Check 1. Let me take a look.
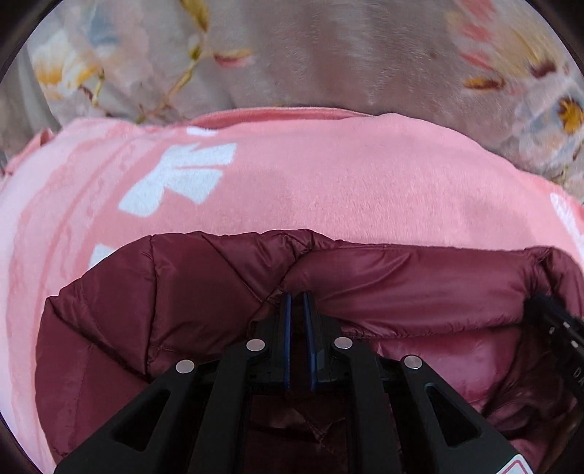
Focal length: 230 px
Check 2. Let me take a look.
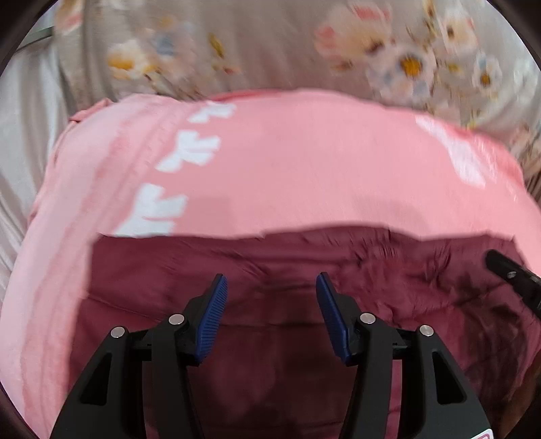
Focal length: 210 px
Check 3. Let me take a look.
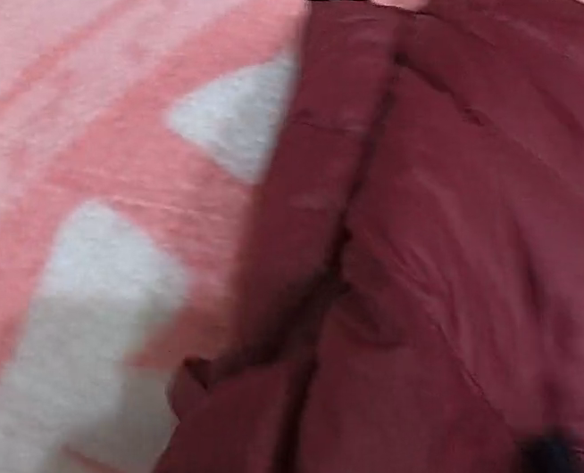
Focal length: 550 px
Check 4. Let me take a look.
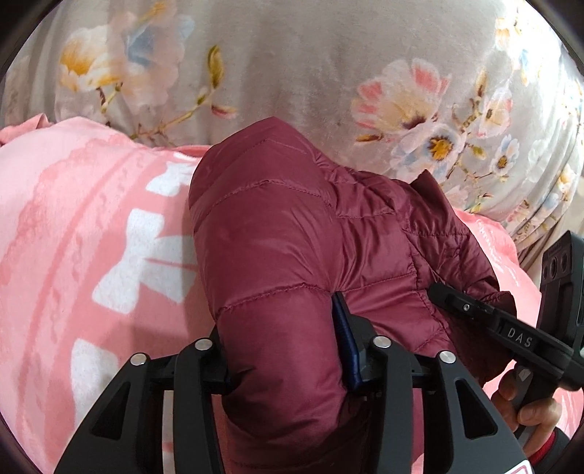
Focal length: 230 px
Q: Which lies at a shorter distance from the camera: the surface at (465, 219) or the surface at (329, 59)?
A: the surface at (329, 59)
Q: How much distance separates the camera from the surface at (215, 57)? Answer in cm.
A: 22.3 cm
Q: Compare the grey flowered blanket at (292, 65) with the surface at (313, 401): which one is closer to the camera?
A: the surface at (313, 401)
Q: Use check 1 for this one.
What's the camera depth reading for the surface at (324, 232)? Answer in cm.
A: 14.1 cm
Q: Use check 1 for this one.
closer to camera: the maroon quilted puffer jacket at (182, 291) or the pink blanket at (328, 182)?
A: the maroon quilted puffer jacket
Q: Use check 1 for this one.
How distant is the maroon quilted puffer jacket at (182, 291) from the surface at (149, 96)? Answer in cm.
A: 26.9 cm
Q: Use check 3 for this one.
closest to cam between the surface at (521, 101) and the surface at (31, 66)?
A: the surface at (521, 101)
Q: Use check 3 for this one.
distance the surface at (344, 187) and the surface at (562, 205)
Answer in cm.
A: 5.6 cm
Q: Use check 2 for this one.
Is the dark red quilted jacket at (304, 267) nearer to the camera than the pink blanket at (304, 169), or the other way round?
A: the dark red quilted jacket
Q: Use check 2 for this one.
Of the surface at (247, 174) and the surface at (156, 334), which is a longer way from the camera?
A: the surface at (247, 174)
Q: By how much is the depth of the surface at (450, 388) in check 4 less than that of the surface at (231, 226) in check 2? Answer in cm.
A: 17.8 cm
